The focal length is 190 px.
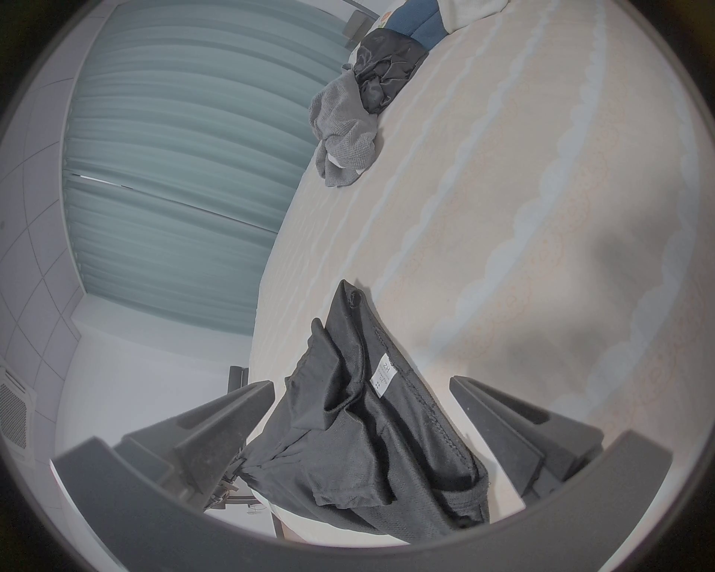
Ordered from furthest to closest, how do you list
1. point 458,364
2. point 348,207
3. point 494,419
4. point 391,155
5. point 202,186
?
1. point 202,186
2. point 348,207
3. point 391,155
4. point 458,364
5. point 494,419

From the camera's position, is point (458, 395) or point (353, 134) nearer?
point (458, 395)

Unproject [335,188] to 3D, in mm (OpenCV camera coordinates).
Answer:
(-46, -200, 370)

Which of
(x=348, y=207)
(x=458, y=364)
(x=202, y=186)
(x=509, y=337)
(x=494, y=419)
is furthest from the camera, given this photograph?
(x=202, y=186)

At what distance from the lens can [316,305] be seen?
299 millimetres

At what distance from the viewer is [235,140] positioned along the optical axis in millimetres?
995

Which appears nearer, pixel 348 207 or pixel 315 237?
pixel 348 207

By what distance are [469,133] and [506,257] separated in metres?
0.116

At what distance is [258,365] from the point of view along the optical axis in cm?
69.7

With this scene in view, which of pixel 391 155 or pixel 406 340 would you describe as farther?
pixel 391 155

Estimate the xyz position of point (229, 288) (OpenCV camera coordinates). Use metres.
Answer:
(-1.363, 0.023, 1.834)

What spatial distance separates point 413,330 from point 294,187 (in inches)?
61.51

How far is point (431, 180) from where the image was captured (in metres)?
0.150

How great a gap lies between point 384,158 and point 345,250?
0.138m

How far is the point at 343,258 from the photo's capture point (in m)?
0.255

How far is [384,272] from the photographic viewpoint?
0.579ft

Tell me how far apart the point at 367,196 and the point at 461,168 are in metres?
0.140

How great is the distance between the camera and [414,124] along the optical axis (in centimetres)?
18.7

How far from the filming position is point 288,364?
36.3 cm

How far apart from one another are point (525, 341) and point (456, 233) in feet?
0.262

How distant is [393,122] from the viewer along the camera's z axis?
0.770 ft

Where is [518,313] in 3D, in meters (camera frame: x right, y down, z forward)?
(0.080, 0.013, 0.079)

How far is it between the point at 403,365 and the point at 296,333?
273 mm
